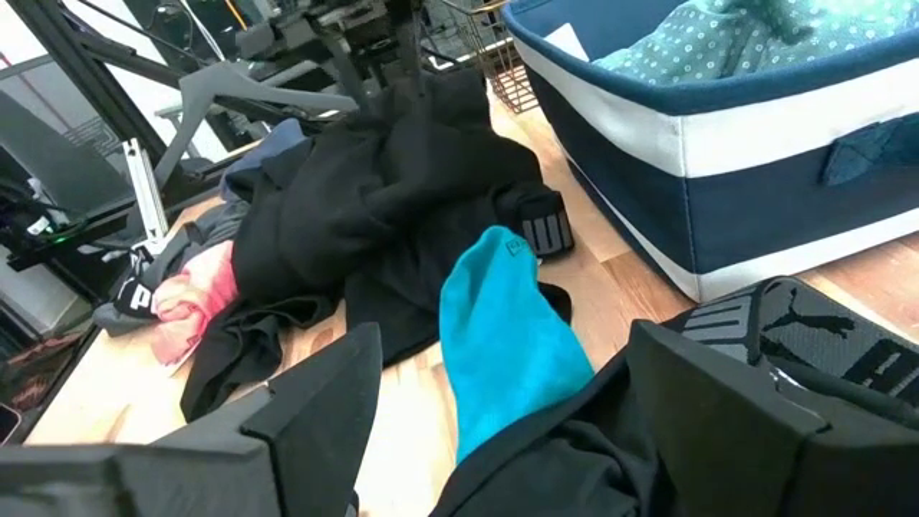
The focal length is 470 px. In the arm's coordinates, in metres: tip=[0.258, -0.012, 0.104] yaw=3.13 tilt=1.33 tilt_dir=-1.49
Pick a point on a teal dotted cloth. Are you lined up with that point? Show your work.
Teal dotted cloth: at (722, 38)
Going straight down, the gripper lands at: (578, 490)
Error right in the image ~ 0.129 m
Error up in the image ~ 0.193 m
Image right, in the arm's axes = (cos(yaw), sin(yaw)) = (cos(3.13), sin(3.13)) = (-1.000, 0.012)
Image up, in the arm's axes = (-sin(yaw), cos(yaw)) = (-0.012, -1.000)
Move = error right * image right + error up * image up = 0.129 * (-1.000, 0.012) + 0.193 * (-0.012, -1.000) = (-0.131, -0.191) m
Goal = tip + move = (0.258, -0.012) + (-0.131, -0.191) = (0.127, -0.203) m
Distance to move = sqrt((-0.131)**2 + (-0.191)**2) = 0.232 m
Lined up (within 0.02 m)? 0.232 >= 0.02, so no
